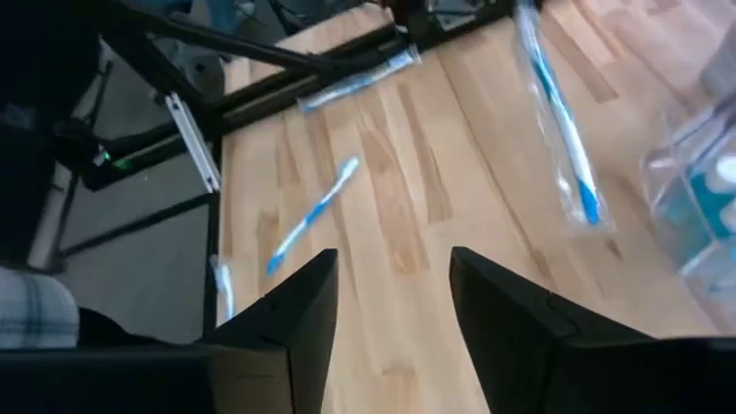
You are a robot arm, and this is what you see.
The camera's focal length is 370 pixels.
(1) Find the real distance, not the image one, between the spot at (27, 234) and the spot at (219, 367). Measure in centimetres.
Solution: 269.7cm
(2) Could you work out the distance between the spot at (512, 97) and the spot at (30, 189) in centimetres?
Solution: 267.6cm
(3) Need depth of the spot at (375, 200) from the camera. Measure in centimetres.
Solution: 46.9cm
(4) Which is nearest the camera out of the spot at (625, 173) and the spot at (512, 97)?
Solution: The spot at (625, 173)
